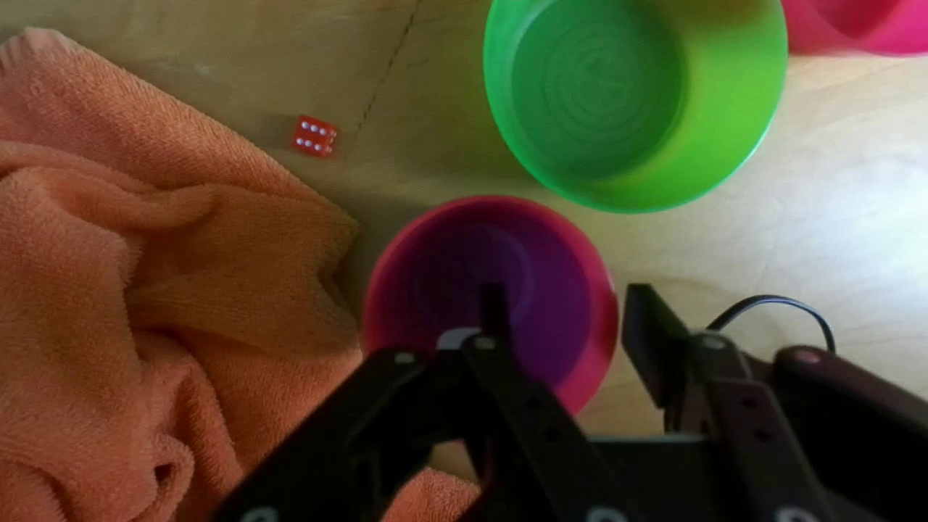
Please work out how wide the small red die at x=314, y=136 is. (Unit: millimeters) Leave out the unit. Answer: 16
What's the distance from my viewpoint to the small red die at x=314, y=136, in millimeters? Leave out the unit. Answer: 232
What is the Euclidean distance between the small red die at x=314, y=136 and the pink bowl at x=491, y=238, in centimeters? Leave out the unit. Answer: 9.8
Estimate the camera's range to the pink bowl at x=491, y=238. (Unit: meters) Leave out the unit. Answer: 0.190
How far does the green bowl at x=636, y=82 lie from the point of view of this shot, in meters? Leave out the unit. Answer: 0.250
